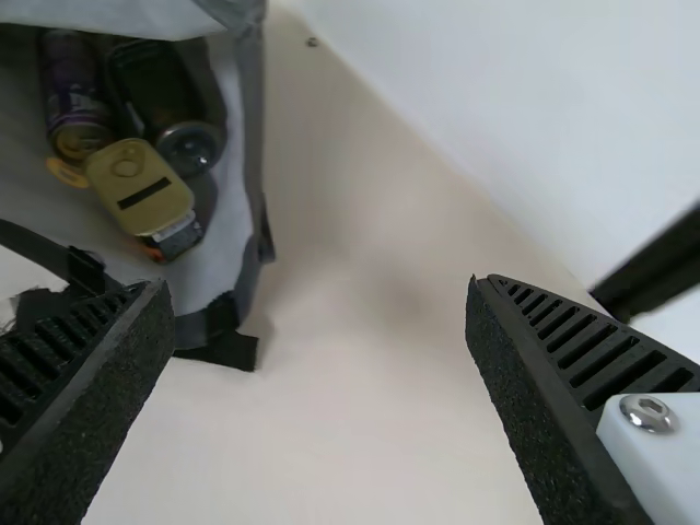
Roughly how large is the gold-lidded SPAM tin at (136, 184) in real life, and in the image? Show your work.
True size ≈ 10.7 cm
Edge pixels: (106, 148), (188, 249)
Apparent size = √((188 − 106)² + (249 − 148)²) = 130 px
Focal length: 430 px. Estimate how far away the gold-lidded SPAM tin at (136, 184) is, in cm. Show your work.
Depth = focal length × true size ÷ apparent size = 430 × 10.7 ÷ 130 = 35.4 cm
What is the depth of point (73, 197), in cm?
34.4
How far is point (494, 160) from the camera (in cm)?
38.0
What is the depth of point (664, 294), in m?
0.304
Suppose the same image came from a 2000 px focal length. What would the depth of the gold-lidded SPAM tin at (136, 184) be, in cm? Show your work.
Depth = focal length × true size ÷ apparent size = 2000 × 10.7 ÷ 130 = 164.6 cm
